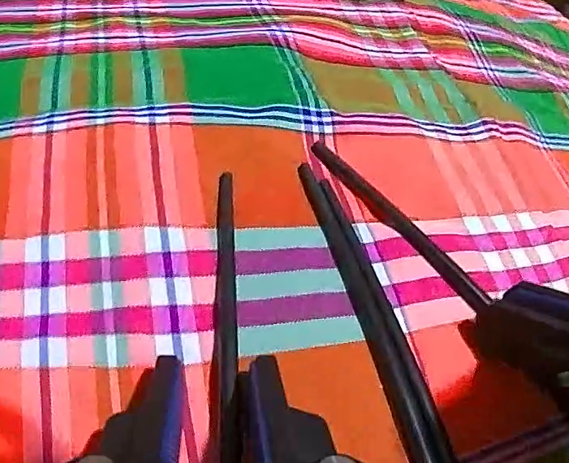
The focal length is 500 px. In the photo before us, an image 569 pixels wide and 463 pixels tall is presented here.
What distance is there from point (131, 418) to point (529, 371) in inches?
4.43

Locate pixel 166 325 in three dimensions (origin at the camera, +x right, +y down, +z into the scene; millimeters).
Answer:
(-31, 25, 130)

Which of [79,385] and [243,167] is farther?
[243,167]

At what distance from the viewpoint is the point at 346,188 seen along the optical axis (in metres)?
0.179

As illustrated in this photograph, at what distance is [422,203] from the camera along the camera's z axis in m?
0.185

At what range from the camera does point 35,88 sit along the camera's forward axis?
17.0cm

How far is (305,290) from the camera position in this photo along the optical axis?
0.487 ft

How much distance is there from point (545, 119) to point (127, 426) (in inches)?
10.71

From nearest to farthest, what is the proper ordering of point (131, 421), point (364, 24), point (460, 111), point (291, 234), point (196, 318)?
point (131, 421)
point (196, 318)
point (291, 234)
point (460, 111)
point (364, 24)

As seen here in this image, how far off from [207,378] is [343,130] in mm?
115

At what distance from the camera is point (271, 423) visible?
0.306 ft

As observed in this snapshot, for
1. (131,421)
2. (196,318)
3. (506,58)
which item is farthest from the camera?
(506,58)

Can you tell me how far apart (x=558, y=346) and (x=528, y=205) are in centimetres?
9.5

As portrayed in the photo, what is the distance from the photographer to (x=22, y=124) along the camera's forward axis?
15.8 cm

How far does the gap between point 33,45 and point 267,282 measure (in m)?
0.148

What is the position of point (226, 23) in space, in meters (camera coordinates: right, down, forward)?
(-0.025, -0.100, 0.226)

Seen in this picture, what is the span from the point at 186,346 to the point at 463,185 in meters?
0.133

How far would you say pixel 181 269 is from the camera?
5.56 inches

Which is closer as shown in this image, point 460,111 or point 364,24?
point 460,111

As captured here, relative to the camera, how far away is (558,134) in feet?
0.837

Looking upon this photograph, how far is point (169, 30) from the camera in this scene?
8.45 inches

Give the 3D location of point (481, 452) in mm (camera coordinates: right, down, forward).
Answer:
(60, 63, 129)

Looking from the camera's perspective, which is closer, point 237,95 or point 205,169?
point 205,169
